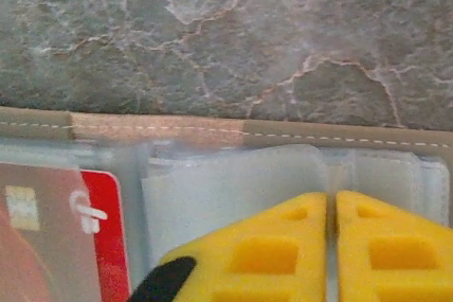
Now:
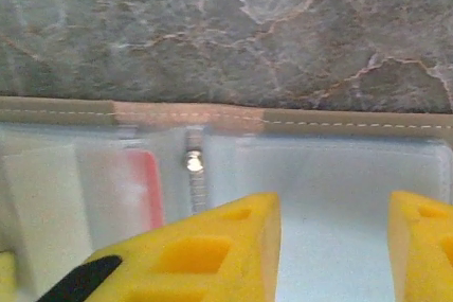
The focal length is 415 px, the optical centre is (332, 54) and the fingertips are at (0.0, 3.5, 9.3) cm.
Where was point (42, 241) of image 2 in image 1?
out of view
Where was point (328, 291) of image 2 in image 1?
out of view
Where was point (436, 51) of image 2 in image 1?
[375, 51]
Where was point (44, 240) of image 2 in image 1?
out of view
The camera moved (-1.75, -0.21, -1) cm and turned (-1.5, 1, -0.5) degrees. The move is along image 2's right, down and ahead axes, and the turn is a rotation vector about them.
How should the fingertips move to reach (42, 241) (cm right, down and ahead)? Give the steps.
Match in image 1: out of view, so can't triangulate
Depth ≈ 11.9 cm
Right of the camera = (x − centre x) × depth ÷ focal length = (42 − 332) × 11.9 ÷ 415 = -8.3 cm
Down from the camera = (y − centre y) × depth ÷ focal length = (241 − 54) × 11.9 ÷ 415 = 5.4 cm
From the fingertips = (right, down, depth) − fingertips = (-8.3, 5.4, 11.9) − (0.0, 3.5, 9.3) = (-8.3, 1.9, 2.6) cm
Between the fingers? no
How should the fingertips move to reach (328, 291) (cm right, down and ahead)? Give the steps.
Match in image 1: out of view, so can't triangulate
Depth ≈ 11.4 cm
Right of the camera = (x − centre x) × depth ÷ focal length = (328 − 332) × 11.4 ÷ 415 = -0.1 cm
Down from the camera = (y − centre y) × depth ÷ focal length = (291 − 54) × 11.4 ÷ 415 = 6.5 cm
From the fingertips = (right, down, depth) − fingertips = (-0.1, 6.5, 11.4) − (0.0, 3.5, 9.3) = (-0.1, 3.0, 2.1) cm
Between the fingers? no
